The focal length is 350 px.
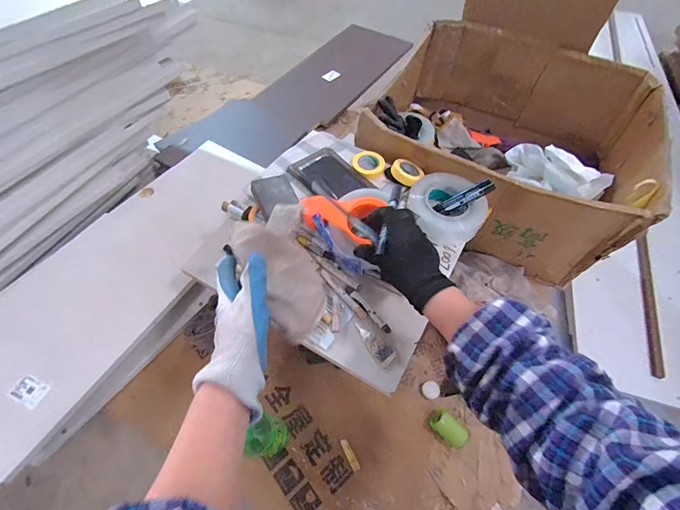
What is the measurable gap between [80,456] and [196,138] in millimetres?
1125

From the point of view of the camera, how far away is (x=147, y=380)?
0.69 m

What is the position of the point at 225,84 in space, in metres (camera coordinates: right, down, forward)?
(-0.392, -0.586, 1.194)

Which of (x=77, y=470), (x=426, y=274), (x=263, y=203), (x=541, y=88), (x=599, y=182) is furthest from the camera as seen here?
(x=77, y=470)

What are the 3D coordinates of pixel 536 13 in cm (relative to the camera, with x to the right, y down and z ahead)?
(45.7, -56.3, 81.1)

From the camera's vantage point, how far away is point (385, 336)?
537mm

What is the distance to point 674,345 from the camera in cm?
96.3

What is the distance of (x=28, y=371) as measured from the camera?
586 millimetres

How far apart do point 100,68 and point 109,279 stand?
1.379 ft

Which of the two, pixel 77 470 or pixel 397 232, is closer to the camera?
pixel 397 232

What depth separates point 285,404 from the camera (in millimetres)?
675

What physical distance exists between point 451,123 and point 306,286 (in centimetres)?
75.5

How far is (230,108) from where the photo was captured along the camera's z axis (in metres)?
1.02

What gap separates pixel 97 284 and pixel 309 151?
50.5cm

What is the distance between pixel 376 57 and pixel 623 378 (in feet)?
4.12

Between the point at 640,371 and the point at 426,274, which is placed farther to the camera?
the point at 640,371

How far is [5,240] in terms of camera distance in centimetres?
67.6

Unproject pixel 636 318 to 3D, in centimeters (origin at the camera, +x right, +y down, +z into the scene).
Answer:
(84.7, 18.0, 99.4)

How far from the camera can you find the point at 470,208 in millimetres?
637

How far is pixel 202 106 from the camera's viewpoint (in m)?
1.14

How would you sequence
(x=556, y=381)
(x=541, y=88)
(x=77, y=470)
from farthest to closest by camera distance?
(x=77, y=470), (x=541, y=88), (x=556, y=381)

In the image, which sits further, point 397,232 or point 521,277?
point 521,277

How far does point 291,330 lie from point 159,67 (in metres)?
0.72
